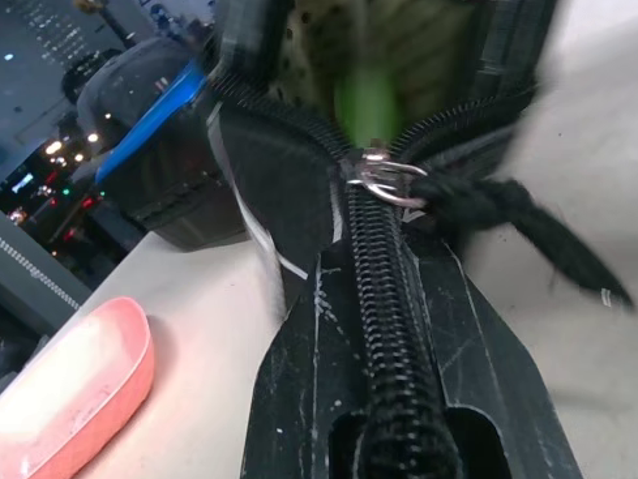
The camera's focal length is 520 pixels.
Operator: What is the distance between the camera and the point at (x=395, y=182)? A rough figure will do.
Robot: 3 inches
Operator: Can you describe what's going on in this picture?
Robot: A black gripper is up close to the zipper of a dark bag or pouch, which is partly open and has something blurry and green near the opening. The bag is on a pale surface, with a pink tray-like object to the left and a dark item with a blue stripe behind it. In the background at the upper left, there are dark areas with small bright lights, like a city at night.
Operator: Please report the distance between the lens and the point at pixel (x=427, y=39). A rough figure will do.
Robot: 5 inches
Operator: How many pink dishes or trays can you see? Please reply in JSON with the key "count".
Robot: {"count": 1}
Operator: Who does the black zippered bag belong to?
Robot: I can't tell from the photo who owns the bag.
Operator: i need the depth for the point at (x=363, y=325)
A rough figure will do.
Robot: 3 inches
